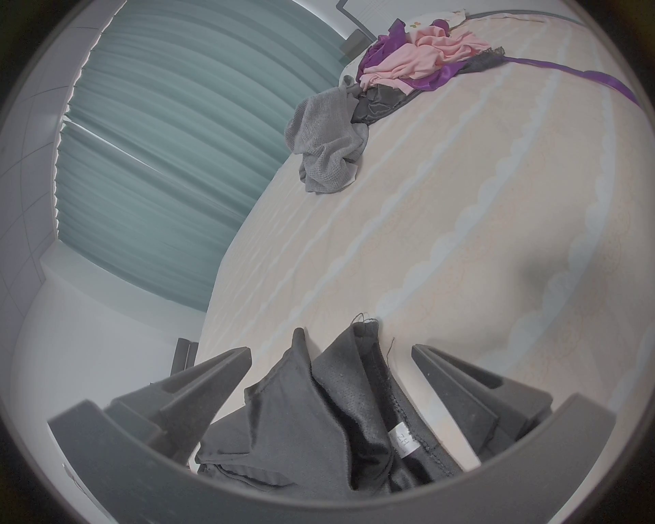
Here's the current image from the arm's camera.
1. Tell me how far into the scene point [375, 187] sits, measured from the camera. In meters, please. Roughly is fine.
0.20 meters
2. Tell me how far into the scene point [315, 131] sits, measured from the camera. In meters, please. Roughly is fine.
0.24 meters
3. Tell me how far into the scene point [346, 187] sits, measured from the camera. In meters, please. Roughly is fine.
0.25 meters
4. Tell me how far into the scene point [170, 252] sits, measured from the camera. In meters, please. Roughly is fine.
1.55 meters
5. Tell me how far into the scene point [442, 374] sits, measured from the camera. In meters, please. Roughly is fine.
0.06 meters
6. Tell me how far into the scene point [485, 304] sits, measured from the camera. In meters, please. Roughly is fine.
0.08 meters
